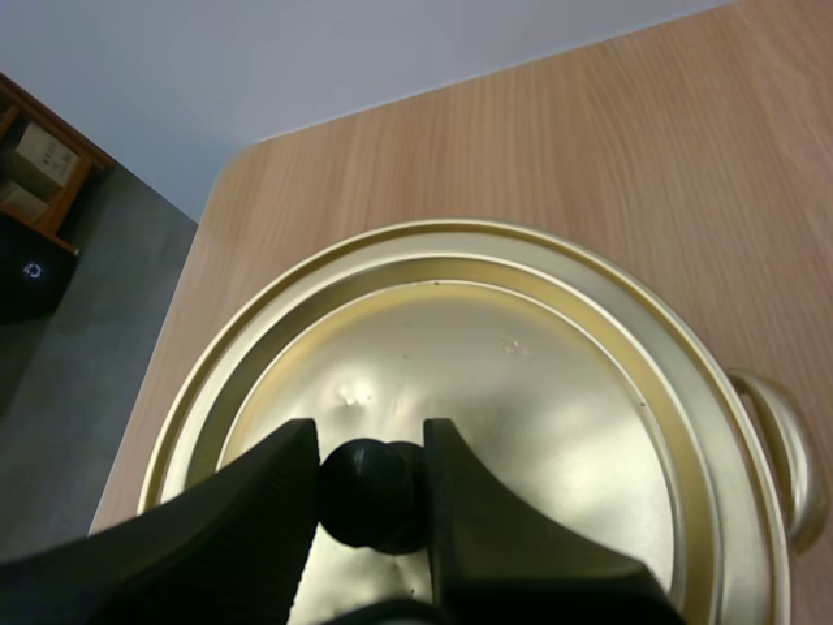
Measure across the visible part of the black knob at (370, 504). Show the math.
Physical size ~ 2.3 cm
Opposite edges: (370, 439), (370, 546)
Size in pixels = 546 - 439 = 107 px
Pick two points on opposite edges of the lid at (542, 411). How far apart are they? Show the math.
Physical size ~ 16.1 cm
Opposite edges: (213, 344), (762, 457)
Size in pixels = sqrt((762 - 213)**2 + (457 - 344)**2) = 561 px
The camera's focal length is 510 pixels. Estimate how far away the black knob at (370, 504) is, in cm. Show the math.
Distance = focal length * physical size / size in pixels = 510 * 2.3 / 107 = 11.0 cm
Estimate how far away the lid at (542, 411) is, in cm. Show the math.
Distance = focal length * physical size / size in pixels = 510 * 16.1 / 561 = 14.6 cm
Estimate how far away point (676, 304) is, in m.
0.243
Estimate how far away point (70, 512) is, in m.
1.353
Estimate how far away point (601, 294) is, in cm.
13.9
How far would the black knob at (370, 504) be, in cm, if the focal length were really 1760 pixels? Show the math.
Distance = focal length * physical size / size in pixels = 1760 * 2.3 / 107 = 37.8 cm
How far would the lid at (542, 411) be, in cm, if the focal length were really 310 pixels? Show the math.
Distance = focal length * physical size / size in pixels = 310 * 16.1 / 561 = 8.9 cm
